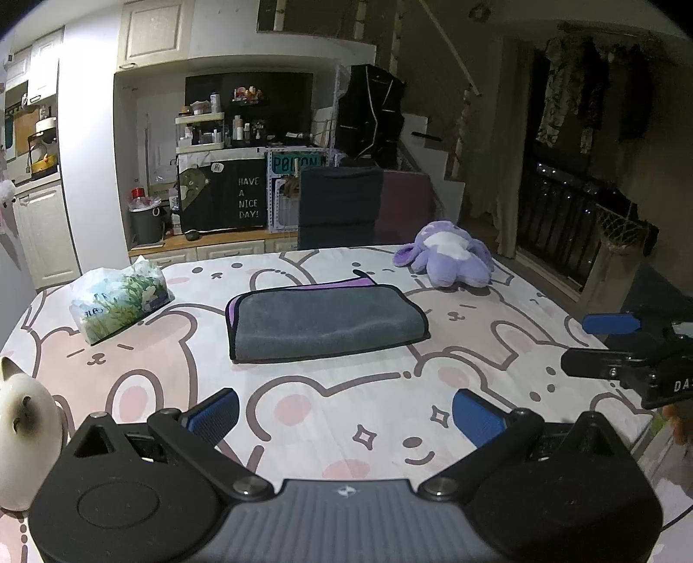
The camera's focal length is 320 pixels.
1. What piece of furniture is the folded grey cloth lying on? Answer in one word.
Table
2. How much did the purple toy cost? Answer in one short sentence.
I can't tell its price from what I see.
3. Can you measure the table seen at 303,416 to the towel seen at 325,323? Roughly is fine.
Roughly 0.2 m.
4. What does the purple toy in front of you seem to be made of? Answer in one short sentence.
It seems to be made of soft, fuzzy fabric.
